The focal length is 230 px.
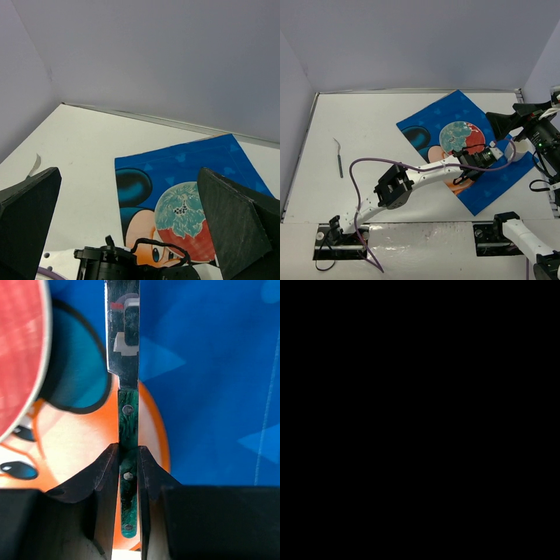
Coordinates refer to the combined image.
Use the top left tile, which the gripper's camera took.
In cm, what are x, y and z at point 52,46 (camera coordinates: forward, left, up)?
(89.6, 34.9, 37.5)

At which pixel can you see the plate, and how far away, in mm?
(188, 220), 606 mm

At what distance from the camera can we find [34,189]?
0.352 ft

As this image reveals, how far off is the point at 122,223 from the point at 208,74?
504 millimetres

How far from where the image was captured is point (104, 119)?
0.96m

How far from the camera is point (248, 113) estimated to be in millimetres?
744

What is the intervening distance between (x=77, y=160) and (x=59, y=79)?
1.403 feet

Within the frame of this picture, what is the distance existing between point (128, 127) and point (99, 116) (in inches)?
6.28

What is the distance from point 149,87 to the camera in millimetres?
839

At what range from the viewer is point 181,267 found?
294mm

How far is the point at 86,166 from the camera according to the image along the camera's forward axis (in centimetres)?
79.7

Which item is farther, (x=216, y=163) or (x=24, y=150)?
(x=24, y=150)

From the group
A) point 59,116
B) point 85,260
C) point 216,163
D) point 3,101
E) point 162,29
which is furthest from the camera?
point 59,116

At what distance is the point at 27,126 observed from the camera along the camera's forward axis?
1.00 meters

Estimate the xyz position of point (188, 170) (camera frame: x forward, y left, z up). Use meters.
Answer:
(0.724, -0.150, -0.095)

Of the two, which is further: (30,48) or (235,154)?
(30,48)

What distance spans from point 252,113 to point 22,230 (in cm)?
76.8

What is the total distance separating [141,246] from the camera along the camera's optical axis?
0.58 meters
